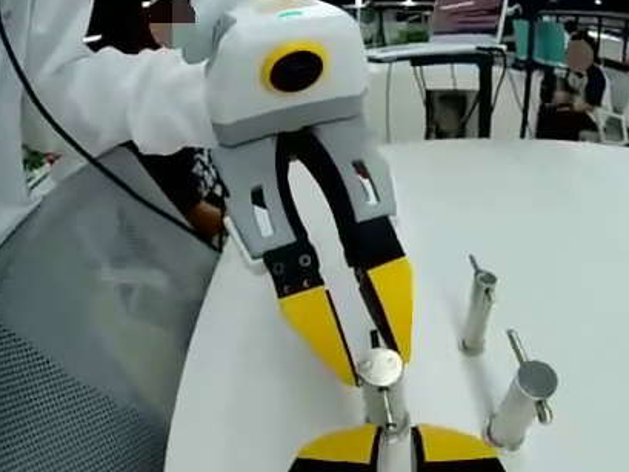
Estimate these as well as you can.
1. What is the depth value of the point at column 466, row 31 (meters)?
From the viewpoint of this photo, the point at column 466, row 31 is 0.555 m away.
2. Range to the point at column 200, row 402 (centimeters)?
In camera coordinates, the point at column 200, row 402 has a depth of 19.9 cm.
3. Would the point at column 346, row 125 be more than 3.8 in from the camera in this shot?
yes
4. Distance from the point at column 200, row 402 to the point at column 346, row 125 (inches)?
Between the point at column 346, row 125 and the point at column 200, row 402, the distance is 7.9 in.
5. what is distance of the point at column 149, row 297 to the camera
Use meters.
The camera is separated from the point at column 149, row 297 by 0.261 m.
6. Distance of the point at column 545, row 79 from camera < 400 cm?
yes
